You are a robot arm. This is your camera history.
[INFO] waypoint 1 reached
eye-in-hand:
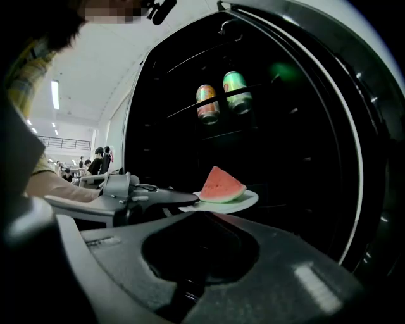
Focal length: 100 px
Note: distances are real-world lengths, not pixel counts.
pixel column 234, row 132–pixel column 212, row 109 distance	16.0 cm.
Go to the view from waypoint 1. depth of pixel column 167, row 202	11.5 cm.
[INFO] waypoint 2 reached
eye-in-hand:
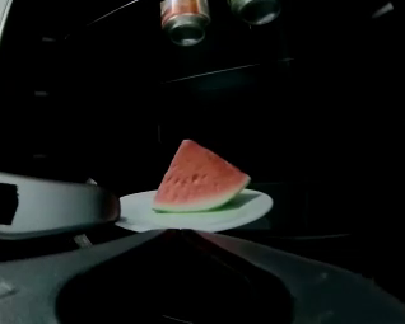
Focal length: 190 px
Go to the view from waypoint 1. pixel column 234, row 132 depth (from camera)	35.3 cm.
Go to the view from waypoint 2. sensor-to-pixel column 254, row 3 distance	15.7 cm.
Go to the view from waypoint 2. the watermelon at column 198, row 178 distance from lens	16.6 cm.
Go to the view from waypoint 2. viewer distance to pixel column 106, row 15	14.6 cm.
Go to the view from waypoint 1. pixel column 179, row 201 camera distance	12.3 cm.
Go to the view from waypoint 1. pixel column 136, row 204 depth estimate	9.4 cm.
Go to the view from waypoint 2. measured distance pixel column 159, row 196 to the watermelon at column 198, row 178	3.7 cm.
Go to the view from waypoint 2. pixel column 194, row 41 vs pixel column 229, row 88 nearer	Pixel column 194, row 41.
